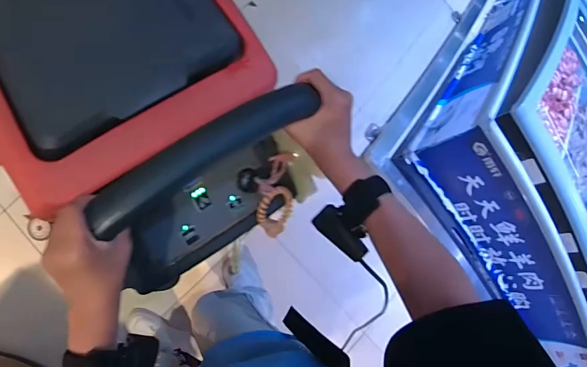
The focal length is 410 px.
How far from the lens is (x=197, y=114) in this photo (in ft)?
1.60

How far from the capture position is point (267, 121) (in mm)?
385

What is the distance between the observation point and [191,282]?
1.26m

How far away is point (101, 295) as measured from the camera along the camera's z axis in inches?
12.45

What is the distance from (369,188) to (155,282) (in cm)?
28.4

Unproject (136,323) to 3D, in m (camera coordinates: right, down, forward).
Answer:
(-0.446, 0.429, 1.118)

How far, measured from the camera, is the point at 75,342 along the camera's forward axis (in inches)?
12.46

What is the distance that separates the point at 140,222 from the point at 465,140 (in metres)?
1.06

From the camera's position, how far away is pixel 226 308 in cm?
78.6

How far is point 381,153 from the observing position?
145.4cm

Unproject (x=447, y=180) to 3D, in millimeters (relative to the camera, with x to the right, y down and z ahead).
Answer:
(568, -2, 1430)

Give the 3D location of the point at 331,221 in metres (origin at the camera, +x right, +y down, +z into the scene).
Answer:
(0.043, 0.041, 0.450)

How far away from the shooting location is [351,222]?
0.43 metres

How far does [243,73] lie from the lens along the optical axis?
0.53 m
